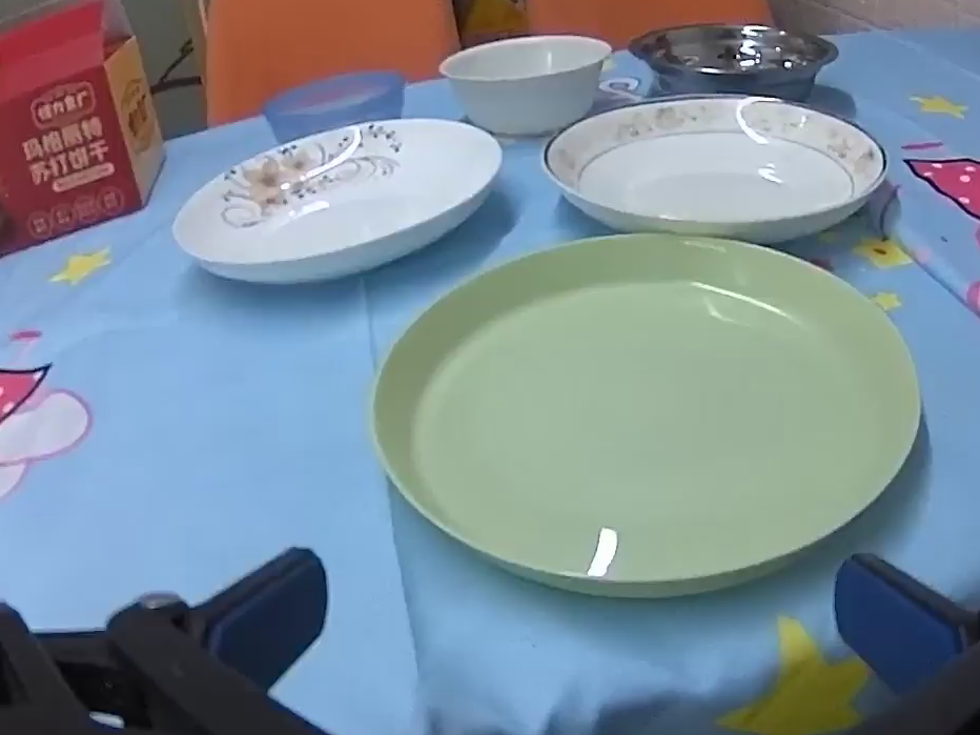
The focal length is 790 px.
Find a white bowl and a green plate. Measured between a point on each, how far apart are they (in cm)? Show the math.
White bowl: pixel (527, 82), depth: about 45.5 cm
Green plate: pixel (647, 412), depth: about 26.4 cm
Gap in the image plane: about 19.8 cm
Depth gap = 45.5 - 26.4 = 19.1 cm
Straight-line distance = sqrt(gap in the image plane^2 + depth gap^2) = sqrt(19.8^2 + 19.1^2) = 27.5 cm
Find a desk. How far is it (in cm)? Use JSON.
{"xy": [228, 426], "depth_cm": 27.2}
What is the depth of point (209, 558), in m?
0.22
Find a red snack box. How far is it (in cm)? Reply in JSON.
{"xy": [3, 152], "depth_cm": 40.5}
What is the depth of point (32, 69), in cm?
39.5
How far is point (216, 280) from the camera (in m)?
0.37
